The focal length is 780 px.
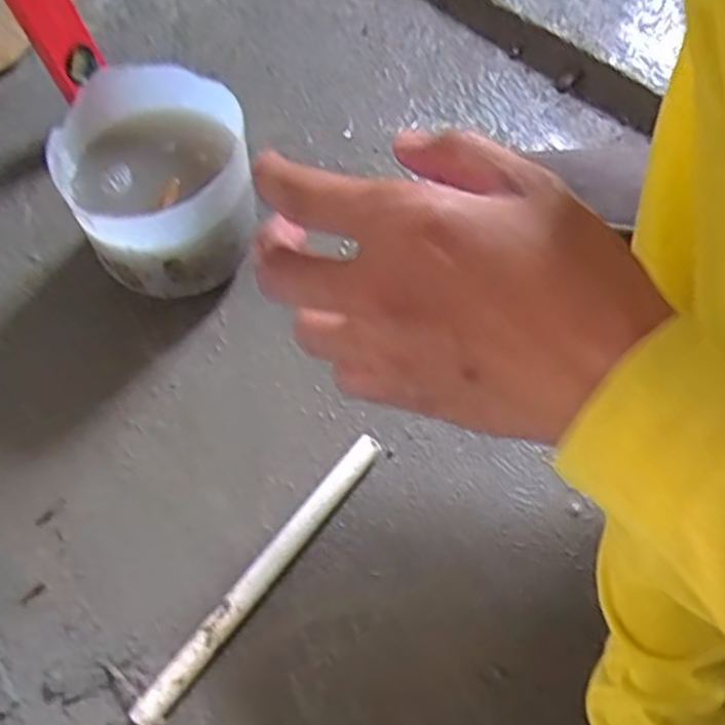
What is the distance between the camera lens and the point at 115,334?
27.61 inches

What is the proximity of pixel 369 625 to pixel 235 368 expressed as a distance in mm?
243

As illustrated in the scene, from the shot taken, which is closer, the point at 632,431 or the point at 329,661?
the point at 632,431

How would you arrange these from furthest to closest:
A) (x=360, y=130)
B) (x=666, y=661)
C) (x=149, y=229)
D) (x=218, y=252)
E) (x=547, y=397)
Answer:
(x=360, y=130)
(x=218, y=252)
(x=149, y=229)
(x=666, y=661)
(x=547, y=397)

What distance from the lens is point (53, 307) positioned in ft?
2.277

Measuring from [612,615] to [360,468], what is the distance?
0.274 metres

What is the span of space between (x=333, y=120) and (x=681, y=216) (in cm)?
53.6

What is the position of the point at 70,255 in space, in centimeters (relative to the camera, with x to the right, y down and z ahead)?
(-26.8, -9.9, 71.5)

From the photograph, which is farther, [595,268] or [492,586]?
[492,586]

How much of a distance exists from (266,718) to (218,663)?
5.4 cm

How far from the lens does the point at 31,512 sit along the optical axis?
0.627m

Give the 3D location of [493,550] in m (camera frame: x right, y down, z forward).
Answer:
(0.107, 0.154, 0.638)

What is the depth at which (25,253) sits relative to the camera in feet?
2.321

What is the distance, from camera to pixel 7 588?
1.990 feet

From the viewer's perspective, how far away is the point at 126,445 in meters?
0.651

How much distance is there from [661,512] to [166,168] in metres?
0.516

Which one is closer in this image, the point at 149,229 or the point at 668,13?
the point at 149,229

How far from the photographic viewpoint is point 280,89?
0.804 meters

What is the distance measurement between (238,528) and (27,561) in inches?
6.57

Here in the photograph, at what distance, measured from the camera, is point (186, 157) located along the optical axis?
62.9cm

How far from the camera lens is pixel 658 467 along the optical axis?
21.6 cm

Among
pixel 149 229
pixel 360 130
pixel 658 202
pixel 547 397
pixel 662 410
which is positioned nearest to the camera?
pixel 662 410

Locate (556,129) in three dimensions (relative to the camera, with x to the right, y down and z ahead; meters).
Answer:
(0.202, -0.242, 0.816)
